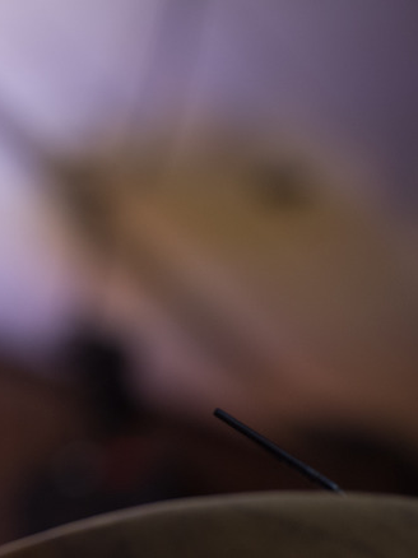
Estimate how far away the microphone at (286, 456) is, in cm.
289.7
